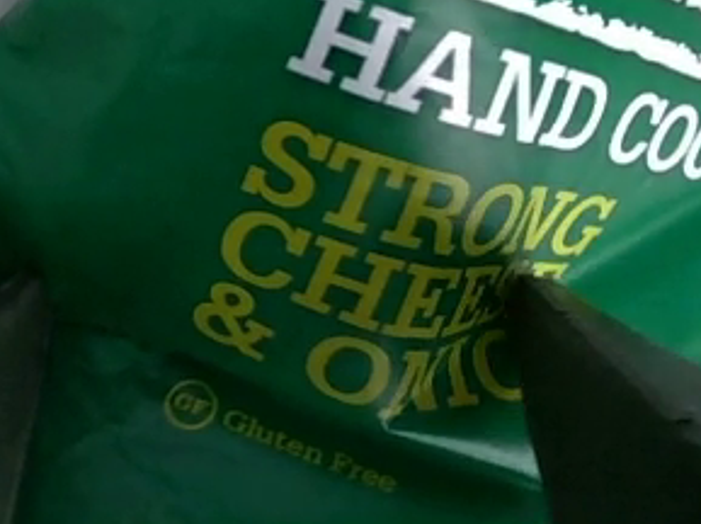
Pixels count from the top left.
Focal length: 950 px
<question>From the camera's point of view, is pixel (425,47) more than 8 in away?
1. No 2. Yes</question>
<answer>1.</answer>
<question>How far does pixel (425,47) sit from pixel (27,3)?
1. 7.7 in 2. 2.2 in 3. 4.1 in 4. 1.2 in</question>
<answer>2.</answer>
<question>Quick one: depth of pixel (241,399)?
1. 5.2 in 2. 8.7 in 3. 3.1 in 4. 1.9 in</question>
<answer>1.</answer>
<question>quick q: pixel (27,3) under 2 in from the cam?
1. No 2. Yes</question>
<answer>1.</answer>
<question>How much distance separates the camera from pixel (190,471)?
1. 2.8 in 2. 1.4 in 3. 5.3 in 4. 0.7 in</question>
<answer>3.</answer>
